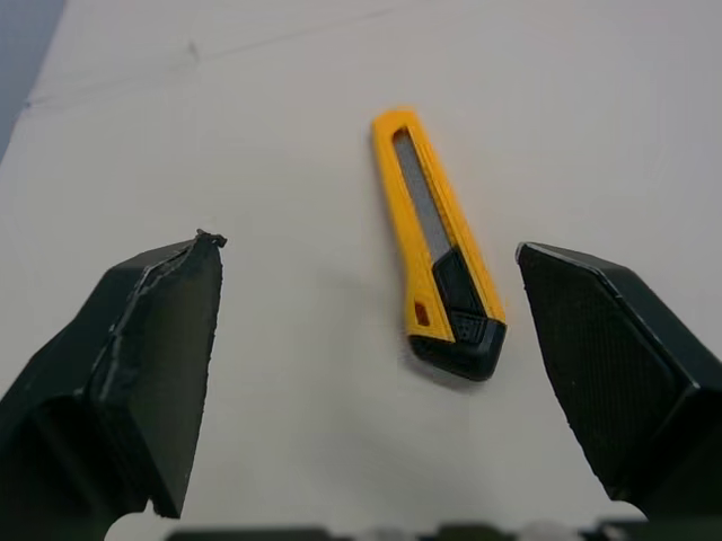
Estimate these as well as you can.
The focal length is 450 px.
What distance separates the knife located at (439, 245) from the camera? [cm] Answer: 17.5 cm.
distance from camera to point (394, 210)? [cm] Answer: 19.1 cm.
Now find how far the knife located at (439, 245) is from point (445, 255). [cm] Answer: 0.6 cm.
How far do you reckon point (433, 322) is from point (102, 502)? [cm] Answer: 11.7 cm.
